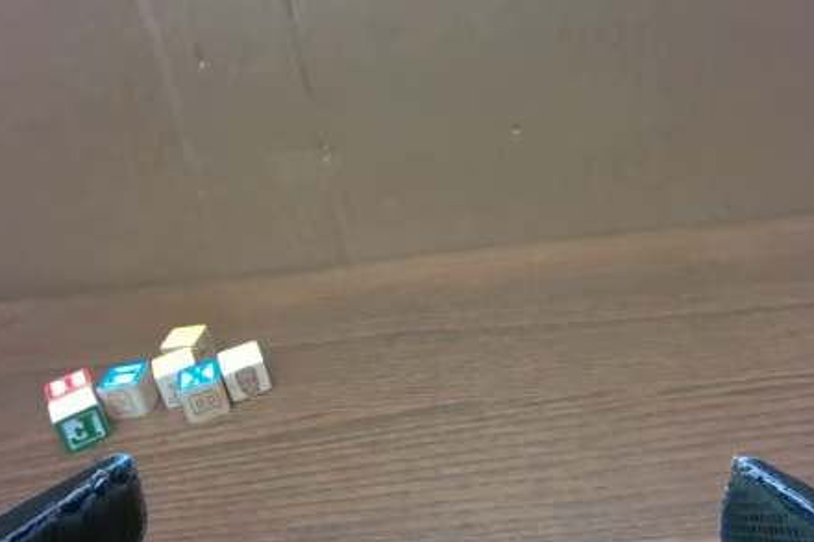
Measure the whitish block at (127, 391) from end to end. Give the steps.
Physical span ~ 4.1 cm
Endpoints: (120, 365), (135, 417)
Span in pixels = sqrt((135 - 120)**2 + (417 - 365)**2) = 54 px
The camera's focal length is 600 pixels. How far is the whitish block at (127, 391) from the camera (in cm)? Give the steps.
Depth = focal length * physical span / span in pixels = 600 * 4.1 / 54 = 45.6 cm
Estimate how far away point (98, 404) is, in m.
0.433
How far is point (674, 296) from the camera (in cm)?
49.1
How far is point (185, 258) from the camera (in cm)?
67.0
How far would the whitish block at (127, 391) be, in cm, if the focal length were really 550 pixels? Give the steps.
Depth = focal length * physical span / span in pixels = 550 * 4.1 / 54 = 41.8 cm
